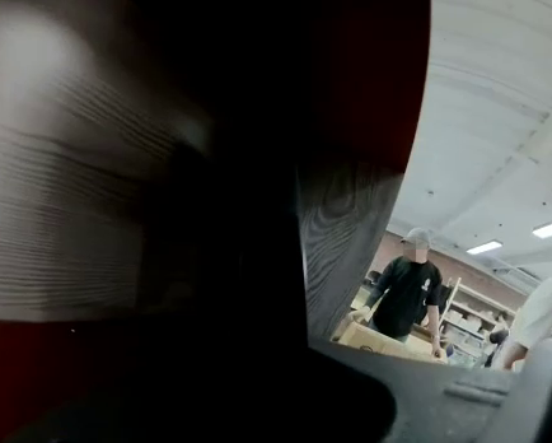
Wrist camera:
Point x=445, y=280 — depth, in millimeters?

Around 3374 millimeters.

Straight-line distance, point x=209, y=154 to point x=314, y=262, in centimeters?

Around 12.0 centimeters.

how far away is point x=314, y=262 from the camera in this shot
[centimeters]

Around 15.0 centimeters.

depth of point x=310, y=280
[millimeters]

Around 148 millimeters.

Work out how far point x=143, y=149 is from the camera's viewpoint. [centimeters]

Around 10.6 centimeters.

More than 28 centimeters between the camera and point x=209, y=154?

No.

